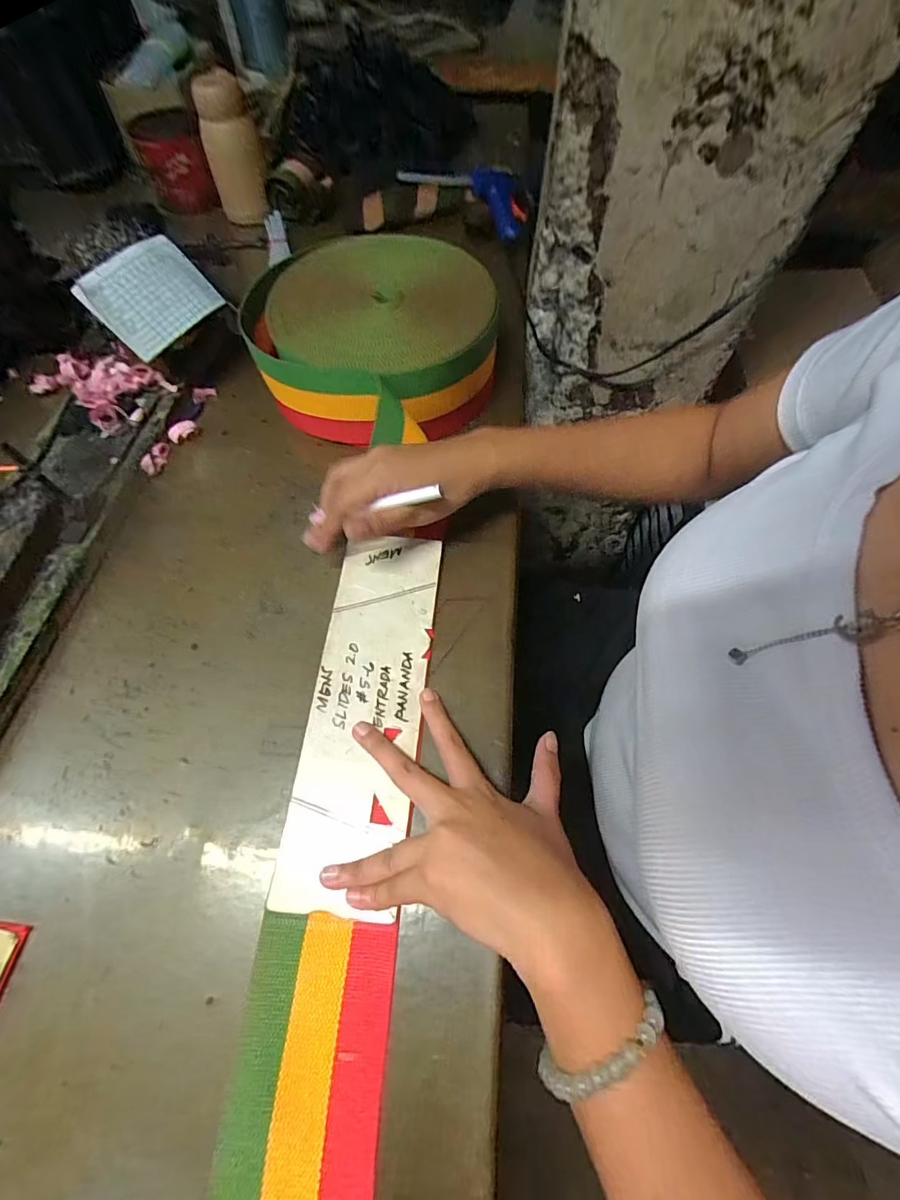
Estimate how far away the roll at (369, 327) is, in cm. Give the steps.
Edges: (242, 338), (498, 338)
True size ≈ 24.9 cm
Size in the image = 498 - 242 = 256 px
Focal length ≈ 480 px
Depth = focal length * true size / size in the image = 480 * 24.9 / 256 = 46.7 cm
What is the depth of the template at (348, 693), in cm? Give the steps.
Edges: (397, 538), (329, 914)
True size ≈ 26.6 cm
Size in the image = sqrt((397 - 329)^2 + (914 - 538)^2) = 382 px
Depth = focal length * true size / size in the image = 480 * 26.6 / 382 = 33.4 cm
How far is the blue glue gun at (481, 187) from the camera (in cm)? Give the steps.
Edges: (399, 171), (517, 239)
True size ≈ 17.1 cm
Size in the image = sqrt((517 - 399)^2 + (239 - 171)^2) = 136 px
Depth = focal length * true size / size in the image = 480 * 17.1 / 136 = 60.4 cm
